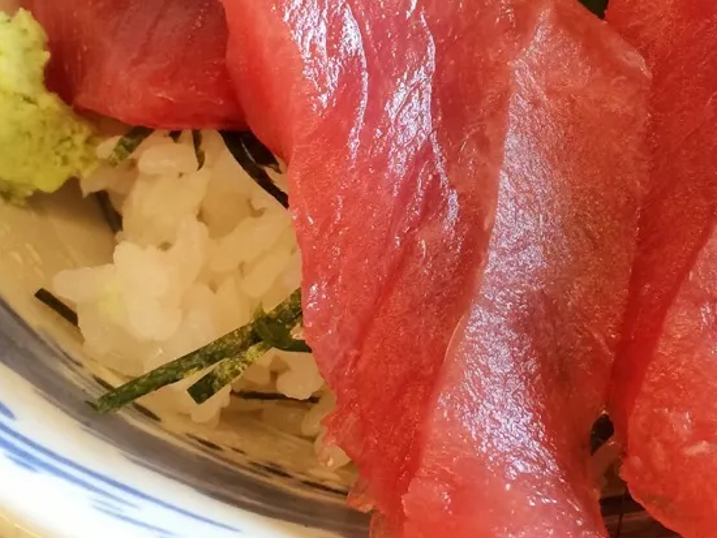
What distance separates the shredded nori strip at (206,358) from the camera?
0.208 metres
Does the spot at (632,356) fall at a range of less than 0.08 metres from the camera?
No
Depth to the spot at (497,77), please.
0.200 metres
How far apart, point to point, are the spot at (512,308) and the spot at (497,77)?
0.028 metres
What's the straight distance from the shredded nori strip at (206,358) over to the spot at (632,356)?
0.053 metres
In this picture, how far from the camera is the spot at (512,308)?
0.188 metres
